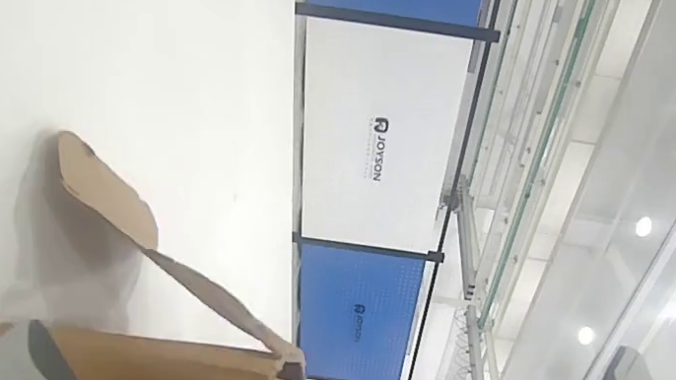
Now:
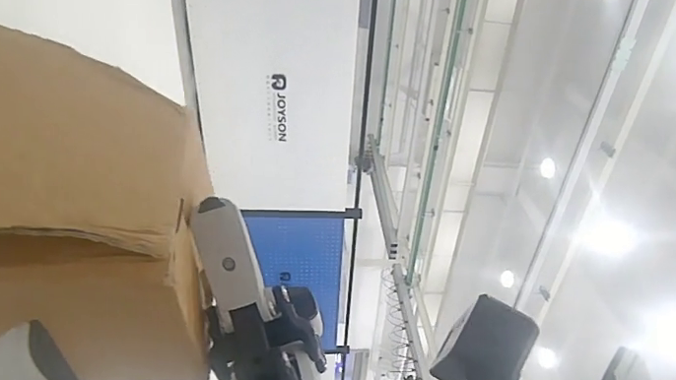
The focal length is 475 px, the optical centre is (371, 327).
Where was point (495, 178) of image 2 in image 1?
[585, 231]
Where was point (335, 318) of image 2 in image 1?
[403, 354]
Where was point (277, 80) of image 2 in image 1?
[380, 123]
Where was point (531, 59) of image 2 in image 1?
[639, 117]
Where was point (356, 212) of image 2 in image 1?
[438, 256]
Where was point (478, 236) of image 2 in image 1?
[560, 289]
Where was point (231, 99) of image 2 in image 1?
[334, 136]
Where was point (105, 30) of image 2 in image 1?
[238, 151]
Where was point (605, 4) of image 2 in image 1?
out of view
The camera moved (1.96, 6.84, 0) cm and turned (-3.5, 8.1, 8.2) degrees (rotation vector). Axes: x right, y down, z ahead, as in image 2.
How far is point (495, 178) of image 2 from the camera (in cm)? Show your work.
In image 1: (585, 231)
Lens distortion: small
With the camera's turn undone = (585, 231) rotated by (3.5, -8.1, -8.2) degrees = (494, 182)
Parallax in y = 182 - 178 = 4 px, too small to triangulate
Depth by eye ≈ 670.6 cm
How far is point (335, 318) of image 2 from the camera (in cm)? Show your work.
In image 1: (403, 354)
Lens distortion: small
With the camera's turn undone = (403, 354) rotated by (3.5, -8.1, -8.2) degrees = (337, 325)
Parallax in y = 325 - 318 = 7 px, too small to triangulate
Depth by eye ≈ 406.7 cm
